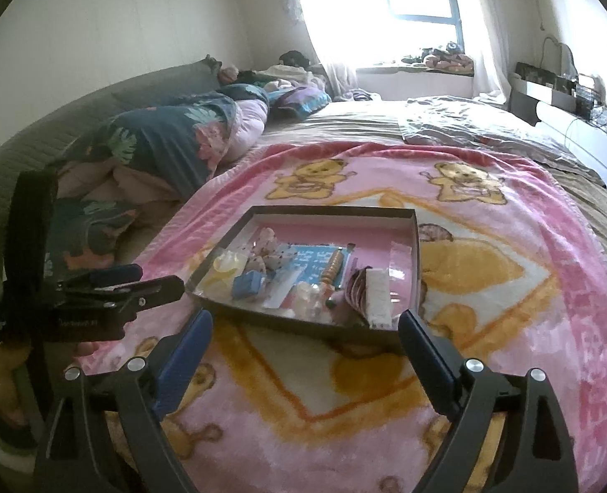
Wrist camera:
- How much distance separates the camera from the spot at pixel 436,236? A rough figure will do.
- 375 mm.
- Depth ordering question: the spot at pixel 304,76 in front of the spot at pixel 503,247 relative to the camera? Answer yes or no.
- No.
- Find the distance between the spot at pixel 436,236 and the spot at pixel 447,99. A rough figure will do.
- 1482 mm.
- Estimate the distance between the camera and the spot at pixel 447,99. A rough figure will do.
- 1266 mm.
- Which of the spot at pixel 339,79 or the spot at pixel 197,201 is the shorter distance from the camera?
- The spot at pixel 197,201.
